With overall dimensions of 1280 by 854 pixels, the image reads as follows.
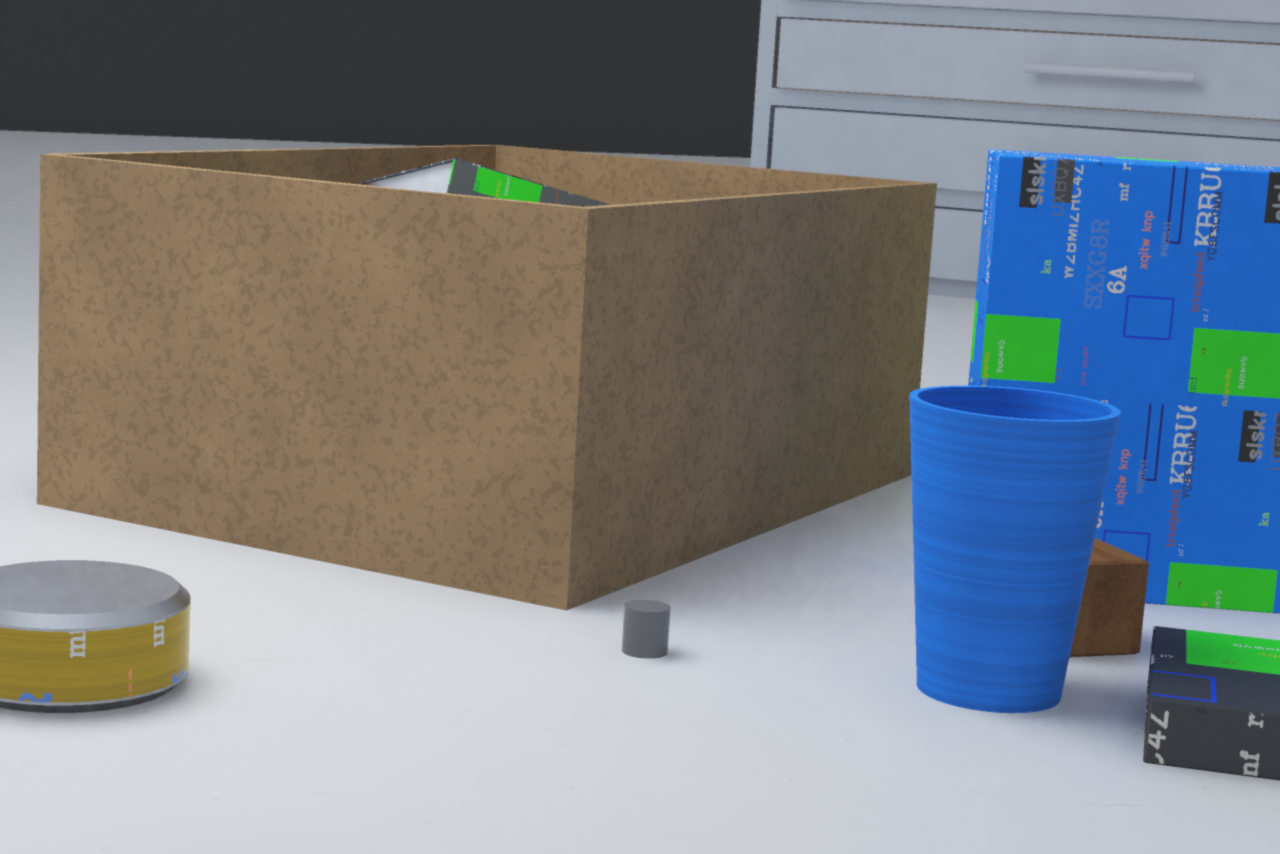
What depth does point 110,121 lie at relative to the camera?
14.308 ft

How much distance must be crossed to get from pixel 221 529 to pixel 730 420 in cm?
24.4

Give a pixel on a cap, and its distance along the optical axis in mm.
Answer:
[646, 629], 845 mm

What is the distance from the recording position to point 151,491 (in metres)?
1.014

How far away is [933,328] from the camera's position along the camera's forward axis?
1965mm

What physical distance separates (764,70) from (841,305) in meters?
1.192

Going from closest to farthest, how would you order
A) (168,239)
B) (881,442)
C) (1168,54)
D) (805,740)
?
(805,740), (168,239), (881,442), (1168,54)

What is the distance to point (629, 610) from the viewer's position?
0.847 meters

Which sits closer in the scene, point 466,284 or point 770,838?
point 770,838

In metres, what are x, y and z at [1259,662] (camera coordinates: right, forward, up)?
(0.231, 0.805, -0.088)

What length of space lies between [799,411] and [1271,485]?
24.4cm

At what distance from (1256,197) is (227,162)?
20.59 inches

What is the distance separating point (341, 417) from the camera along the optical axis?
0.956m

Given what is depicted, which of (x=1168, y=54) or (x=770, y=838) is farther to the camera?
(x=1168, y=54)

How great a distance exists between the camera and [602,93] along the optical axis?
15.740 ft

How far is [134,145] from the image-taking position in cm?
404.0

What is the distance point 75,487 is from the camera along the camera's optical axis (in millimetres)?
1037

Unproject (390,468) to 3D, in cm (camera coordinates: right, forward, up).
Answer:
(-11.0, 94.7, -1.8)
